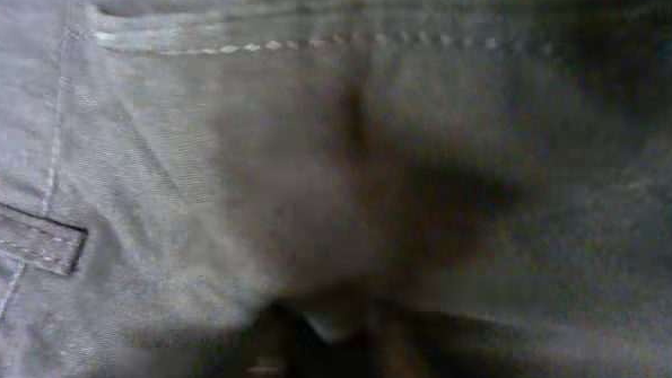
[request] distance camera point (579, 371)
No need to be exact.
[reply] 9 cm
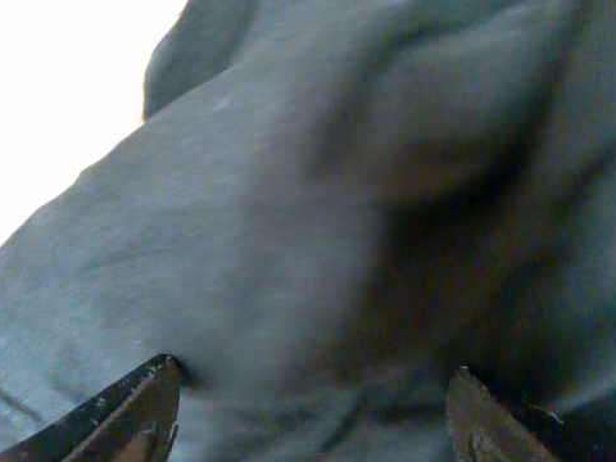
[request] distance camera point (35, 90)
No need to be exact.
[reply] 22 cm
